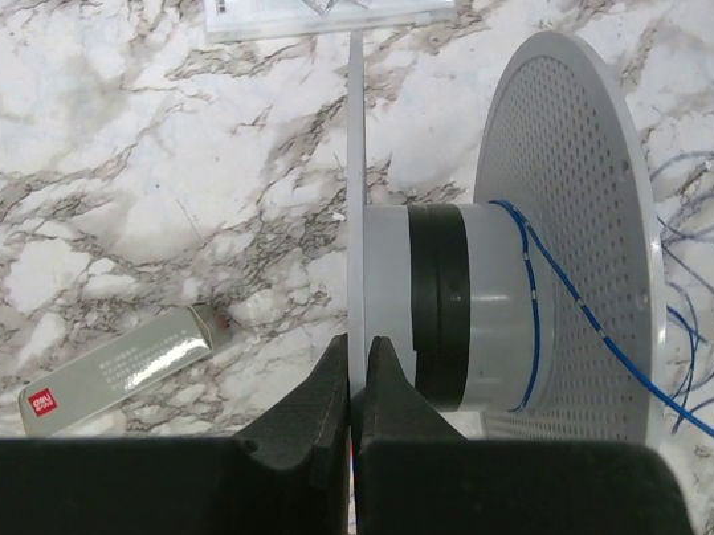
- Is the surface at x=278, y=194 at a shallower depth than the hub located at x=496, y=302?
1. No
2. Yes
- 1.
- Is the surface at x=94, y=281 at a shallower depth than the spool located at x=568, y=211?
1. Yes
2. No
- 2.
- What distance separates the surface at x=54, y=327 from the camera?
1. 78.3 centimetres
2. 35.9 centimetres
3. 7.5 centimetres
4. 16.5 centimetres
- 2.
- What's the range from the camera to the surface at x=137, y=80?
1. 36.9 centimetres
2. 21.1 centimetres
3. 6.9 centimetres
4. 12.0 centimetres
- 1.
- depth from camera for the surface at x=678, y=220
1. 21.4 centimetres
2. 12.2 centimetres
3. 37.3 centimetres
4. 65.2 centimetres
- 3.
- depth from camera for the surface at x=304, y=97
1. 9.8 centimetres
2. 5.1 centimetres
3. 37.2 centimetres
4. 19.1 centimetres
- 3.
